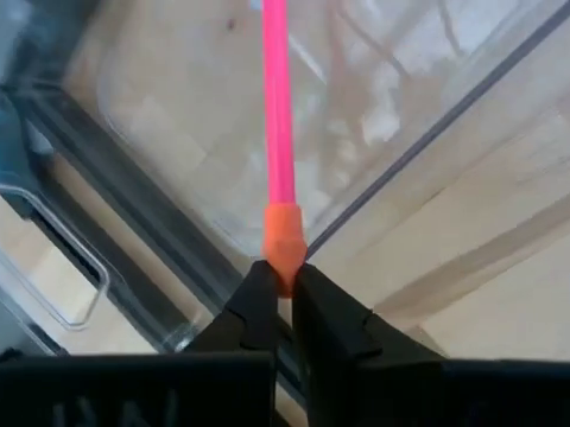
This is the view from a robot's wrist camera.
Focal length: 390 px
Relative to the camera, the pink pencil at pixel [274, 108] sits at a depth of 11.1 cm.
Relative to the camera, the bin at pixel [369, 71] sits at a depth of 17.7 cm.
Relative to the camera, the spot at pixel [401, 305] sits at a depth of 20.6 cm.
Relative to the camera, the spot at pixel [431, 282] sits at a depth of 19.8 cm.
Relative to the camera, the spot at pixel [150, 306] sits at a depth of 24.2 cm.
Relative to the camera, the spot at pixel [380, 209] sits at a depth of 19.4 cm.
